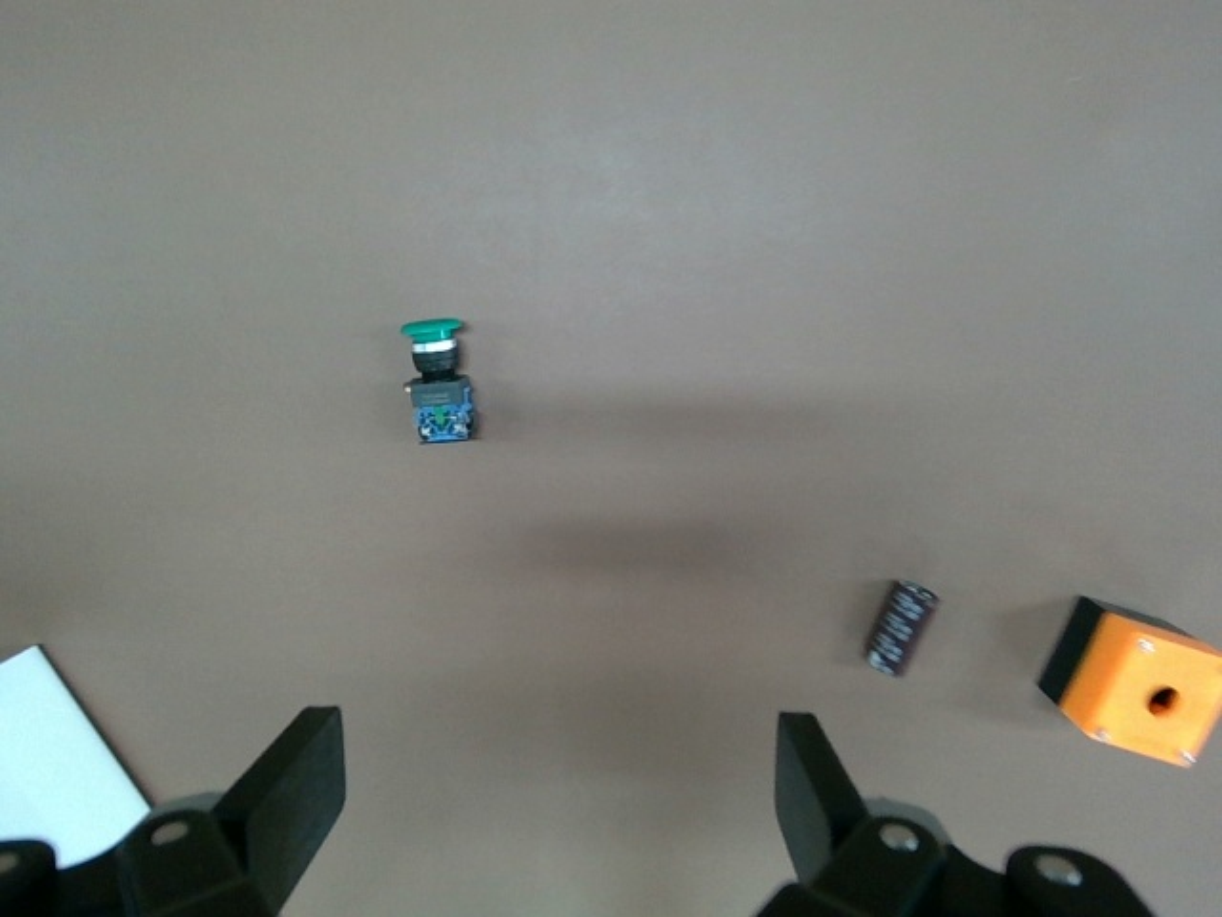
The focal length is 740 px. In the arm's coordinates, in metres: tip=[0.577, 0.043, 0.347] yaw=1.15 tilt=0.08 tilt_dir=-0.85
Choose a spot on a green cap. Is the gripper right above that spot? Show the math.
Green cap: pixel (434, 329)
Where the gripper would land: (612, 451)
Gap right in the image ≈ -0.111 m
Gap up in the image ≈ 0.084 m
Image right, in the arm's axes = (cos(yaw), sin(yaw)) = (cos(1.15), sin(1.15)) = (0.408, 0.913)
Image up, in the arm's axes = (-sin(yaw), cos(yaw)) = (-0.913, 0.408)
Move = gap right × image right + gap up × image up = -0.111 × (0.408, 0.913) + 0.084 × (-0.913, 0.408) = (-0.122, -0.067) m
Target = tip + move = (0.577, 0.043) + (-0.122, -0.067) = (0.455, -0.024) m
Distance to move = √((-0.122)² + (-0.067)²) = 0.139 m
Lined up (within 0.02 m)? 0.139 ≥ 0.02, so no
